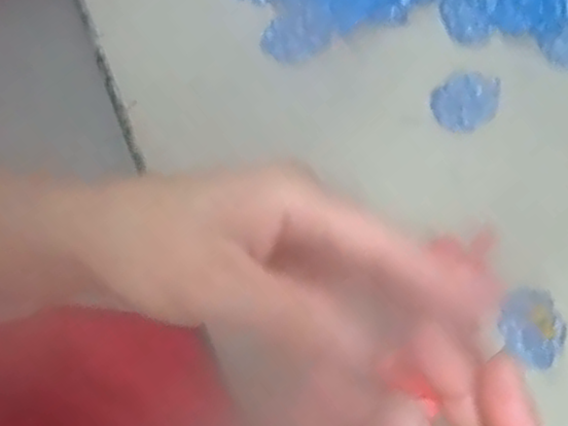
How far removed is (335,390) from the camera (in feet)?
0.768

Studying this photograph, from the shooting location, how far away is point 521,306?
37.6 centimetres

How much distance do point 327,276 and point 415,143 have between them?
189 millimetres

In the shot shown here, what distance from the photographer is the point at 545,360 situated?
36.8 centimetres

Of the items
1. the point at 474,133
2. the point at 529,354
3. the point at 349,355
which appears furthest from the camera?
the point at 474,133

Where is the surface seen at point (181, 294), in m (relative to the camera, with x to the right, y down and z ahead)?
(-0.032, 0.025, 0.236)

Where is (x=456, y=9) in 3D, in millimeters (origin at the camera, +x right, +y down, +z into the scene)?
(97, -115, 423)

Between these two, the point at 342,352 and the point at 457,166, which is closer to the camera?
the point at 342,352

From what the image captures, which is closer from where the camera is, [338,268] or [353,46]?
[338,268]

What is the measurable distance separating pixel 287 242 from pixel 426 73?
207 millimetres

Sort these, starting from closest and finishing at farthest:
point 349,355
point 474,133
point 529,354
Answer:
point 349,355
point 529,354
point 474,133

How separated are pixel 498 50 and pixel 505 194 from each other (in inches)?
3.25

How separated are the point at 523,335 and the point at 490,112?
0.402 feet

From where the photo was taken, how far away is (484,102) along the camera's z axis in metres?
0.412

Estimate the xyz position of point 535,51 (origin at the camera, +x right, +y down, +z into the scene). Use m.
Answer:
(0.140, -0.090, 0.418)

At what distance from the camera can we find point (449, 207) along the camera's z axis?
1.341ft

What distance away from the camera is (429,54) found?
42.1cm

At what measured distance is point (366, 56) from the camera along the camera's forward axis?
0.427m

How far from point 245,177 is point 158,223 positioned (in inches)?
1.25

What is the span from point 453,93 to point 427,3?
2.15 inches

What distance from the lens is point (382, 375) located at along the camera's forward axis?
233 mm

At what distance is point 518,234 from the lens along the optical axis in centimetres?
39.7

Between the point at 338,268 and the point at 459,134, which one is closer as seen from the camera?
the point at 338,268
